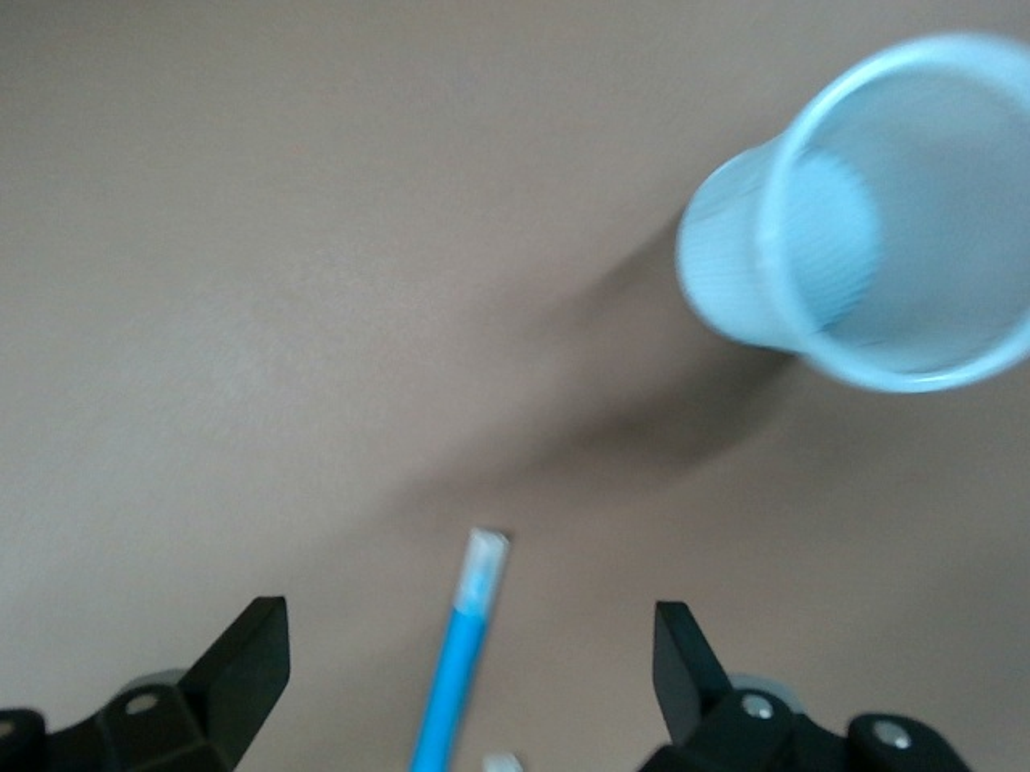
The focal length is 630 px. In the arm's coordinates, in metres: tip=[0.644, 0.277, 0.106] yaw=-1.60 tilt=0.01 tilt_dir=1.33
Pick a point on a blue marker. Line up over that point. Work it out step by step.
Blue marker: at (488, 546)
Going straight down, the gripper lands at: (494, 499)
Gap right in the image ≈ -0.002 m
Gap up in the image ≈ -0.019 m
Image right, in the arm's axes = (cos(yaw), sin(yaw)) = (cos(-1.60), sin(-1.60)) = (-0.029, -1.000)
Image up, in the arm's axes = (-sin(yaw), cos(yaw)) = (1.000, -0.029)
Move = gap right · image right + gap up · image up = -0.002 · (-0.029, -1.000) + (-0.019) · (1.000, -0.029) = (-0.019, 0.003) m
Goal = tip + move = (0.644, 0.277) + (-0.019, 0.003) = (0.625, 0.280) m
Distance to move = √((-0.019)² + 0.003²) = 0.019 m
Lined up already (within 0.02 m)? 0.019 < 0.02, so yes
